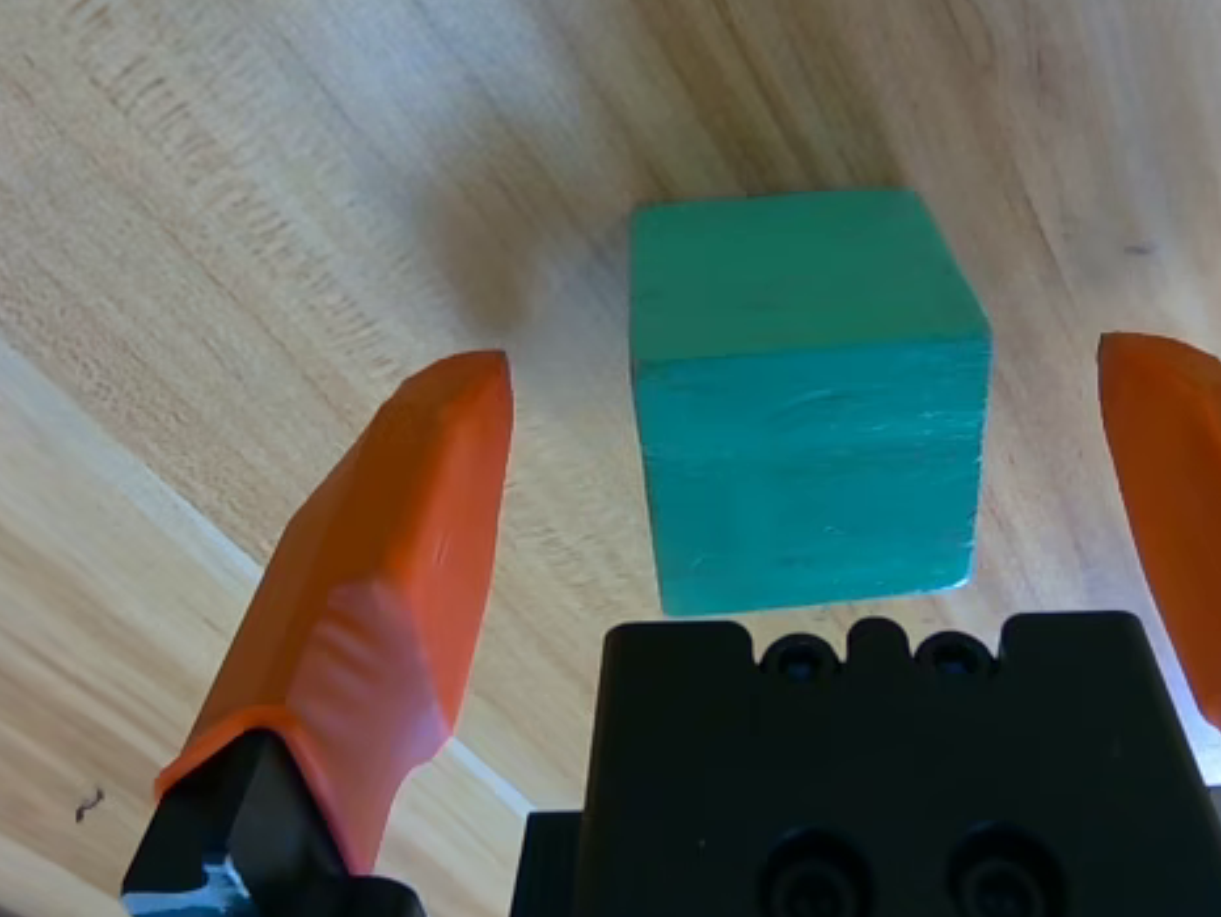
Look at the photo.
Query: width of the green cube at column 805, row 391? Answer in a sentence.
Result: A grasp on the green cube at column 805, row 391 requires a jaw opening of about 4.0 cm.
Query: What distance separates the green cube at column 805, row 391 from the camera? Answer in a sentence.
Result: Measured from the camera, the green cube at column 805, row 391 is 11.5 cm away.
